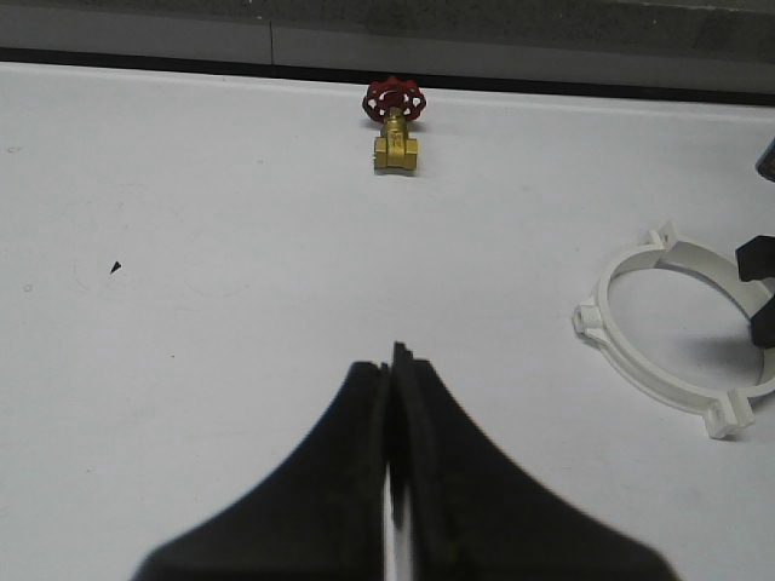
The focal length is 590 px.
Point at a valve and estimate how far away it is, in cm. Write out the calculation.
Pixel: (394, 102)
Edges: (389, 166), (395, 79)
Apparent span = sqrt((395 - 389)**2 + (166 - 79)**2) = 87 px
True span ~ 7.3 cm
Depth = focal length * true span / apparent span = 590 * 7.3 / 87 = 49.5 cm
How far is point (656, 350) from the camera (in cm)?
38.7
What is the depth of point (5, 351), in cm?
34.6
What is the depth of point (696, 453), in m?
0.341
